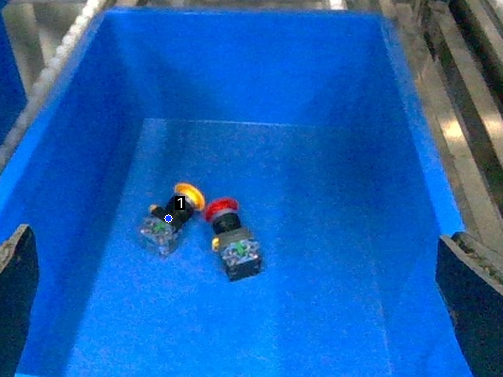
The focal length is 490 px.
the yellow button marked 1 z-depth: 52.1 centimeters.
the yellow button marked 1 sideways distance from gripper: Left by 3.6 centimeters.
